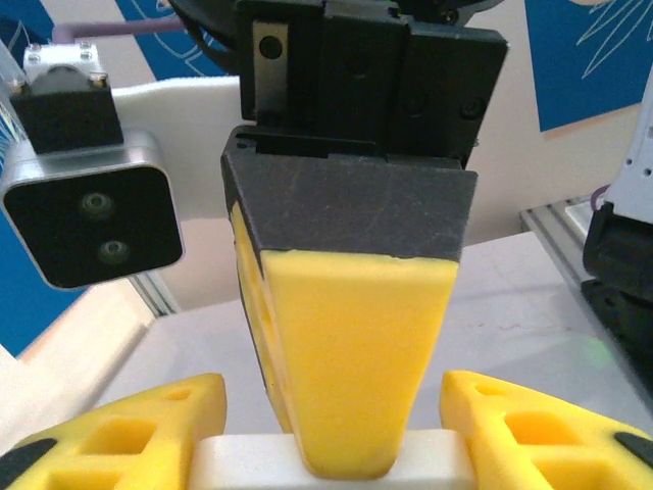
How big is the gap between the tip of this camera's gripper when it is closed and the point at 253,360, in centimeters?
51.9

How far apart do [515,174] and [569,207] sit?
0.315ft

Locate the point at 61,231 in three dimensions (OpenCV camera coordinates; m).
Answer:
(-0.076, -0.004, 0.114)

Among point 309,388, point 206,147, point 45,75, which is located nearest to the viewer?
point 309,388

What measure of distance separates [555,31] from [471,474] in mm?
636

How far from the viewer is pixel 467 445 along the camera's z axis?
7.4cm

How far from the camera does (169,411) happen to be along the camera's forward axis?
0.07 meters

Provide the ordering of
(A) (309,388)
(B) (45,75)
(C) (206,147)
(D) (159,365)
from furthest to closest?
1. (D) (159,365)
2. (C) (206,147)
3. (B) (45,75)
4. (A) (309,388)

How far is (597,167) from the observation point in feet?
2.05

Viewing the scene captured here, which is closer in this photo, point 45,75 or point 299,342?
point 299,342

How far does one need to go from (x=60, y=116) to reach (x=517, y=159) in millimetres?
654

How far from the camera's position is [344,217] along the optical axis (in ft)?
0.25

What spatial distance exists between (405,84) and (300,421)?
8.0cm

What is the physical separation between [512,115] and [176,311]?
0.74 metres

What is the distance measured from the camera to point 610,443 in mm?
61

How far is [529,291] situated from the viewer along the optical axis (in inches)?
19.80

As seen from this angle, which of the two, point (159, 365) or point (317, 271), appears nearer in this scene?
point (317, 271)

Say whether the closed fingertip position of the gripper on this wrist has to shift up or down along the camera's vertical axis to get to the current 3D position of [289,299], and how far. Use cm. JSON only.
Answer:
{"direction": "up", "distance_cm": 2.6}

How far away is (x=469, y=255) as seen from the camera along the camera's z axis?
0.61 m

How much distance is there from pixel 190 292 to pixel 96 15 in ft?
1.70

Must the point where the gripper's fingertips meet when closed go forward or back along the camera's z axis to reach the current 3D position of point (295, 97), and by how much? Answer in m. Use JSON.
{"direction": "forward", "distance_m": 0.019}

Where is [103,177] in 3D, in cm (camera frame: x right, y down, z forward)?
(-6.2, -1.9, 11.0)

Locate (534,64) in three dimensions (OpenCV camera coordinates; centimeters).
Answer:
(29.2, -25.3, 56.1)

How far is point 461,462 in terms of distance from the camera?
7.2 centimetres

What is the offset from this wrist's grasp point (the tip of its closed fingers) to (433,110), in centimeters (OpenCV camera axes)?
(2.6, -6.9, 1.0)

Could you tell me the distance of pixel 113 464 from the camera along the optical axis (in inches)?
2.28
